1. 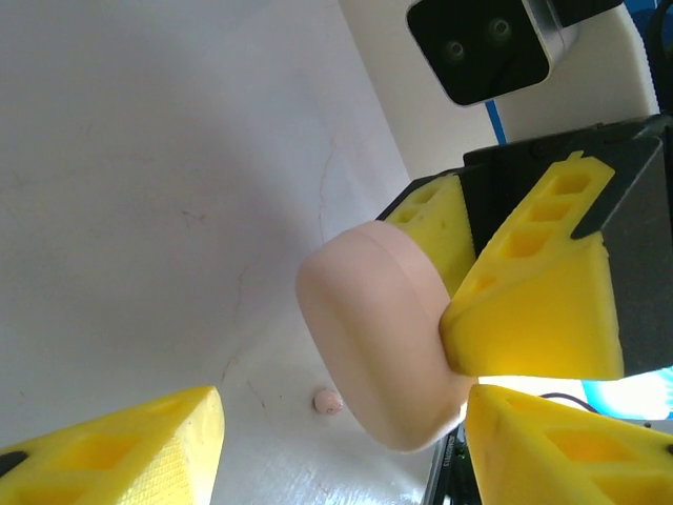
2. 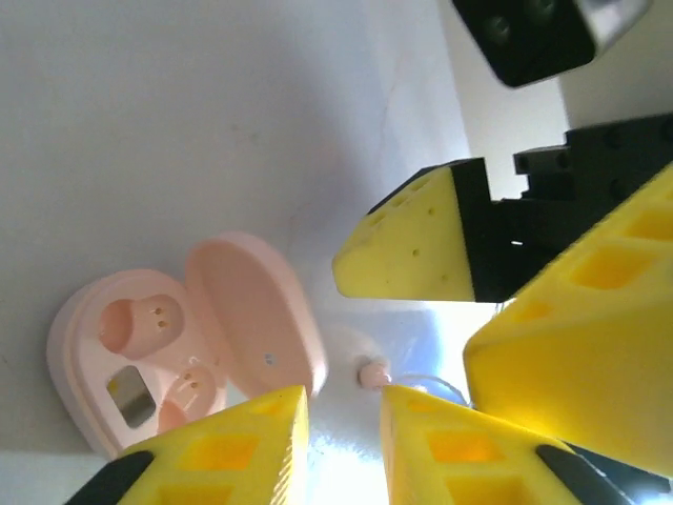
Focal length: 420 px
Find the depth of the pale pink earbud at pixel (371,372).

24.1 centimetres

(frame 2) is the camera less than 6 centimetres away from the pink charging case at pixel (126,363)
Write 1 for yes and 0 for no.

0

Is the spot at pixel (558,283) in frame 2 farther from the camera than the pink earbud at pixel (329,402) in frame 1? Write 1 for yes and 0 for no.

0

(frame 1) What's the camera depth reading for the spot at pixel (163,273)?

20.8 centimetres

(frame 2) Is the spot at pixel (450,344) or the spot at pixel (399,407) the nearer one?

The spot at pixel (399,407)

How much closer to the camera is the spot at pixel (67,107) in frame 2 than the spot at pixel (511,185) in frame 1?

3.8 centimetres

